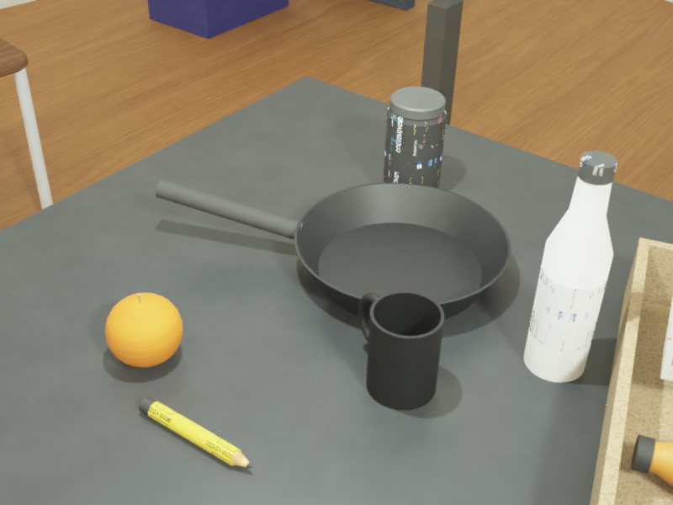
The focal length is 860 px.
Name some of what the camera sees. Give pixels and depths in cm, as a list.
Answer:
- bottle (573, 277): 77.0 cm
- marker (193, 433): 76.1 cm

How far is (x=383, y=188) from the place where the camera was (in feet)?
3.458

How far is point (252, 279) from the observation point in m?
0.967

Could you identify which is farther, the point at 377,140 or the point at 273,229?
the point at 377,140

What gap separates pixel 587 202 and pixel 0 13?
3205 mm

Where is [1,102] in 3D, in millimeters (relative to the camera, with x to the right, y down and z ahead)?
(-1073, -480, 2766)

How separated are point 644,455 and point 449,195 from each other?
42.0cm

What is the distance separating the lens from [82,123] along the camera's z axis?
2659mm

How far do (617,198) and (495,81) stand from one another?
193.0 centimetres

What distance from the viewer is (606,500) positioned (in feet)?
2.083

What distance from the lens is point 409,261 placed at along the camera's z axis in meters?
0.994

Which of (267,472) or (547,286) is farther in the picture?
(547,286)

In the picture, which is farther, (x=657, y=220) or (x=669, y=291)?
(x=657, y=220)

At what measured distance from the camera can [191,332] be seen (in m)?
0.892

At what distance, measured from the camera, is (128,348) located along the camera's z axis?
2.655ft

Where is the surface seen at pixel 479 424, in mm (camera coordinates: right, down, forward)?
(132, 158, 795)

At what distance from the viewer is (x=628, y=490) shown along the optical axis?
28.86 inches

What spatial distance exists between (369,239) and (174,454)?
0.377 meters
